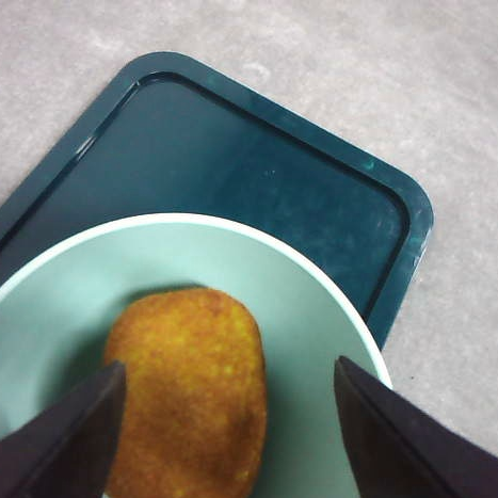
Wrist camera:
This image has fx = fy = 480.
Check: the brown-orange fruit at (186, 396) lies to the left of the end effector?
Yes
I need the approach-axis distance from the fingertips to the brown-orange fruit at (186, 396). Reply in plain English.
Along the tool axis, the brown-orange fruit at (186, 396) sits beyond the tool tip by 0.01 m.
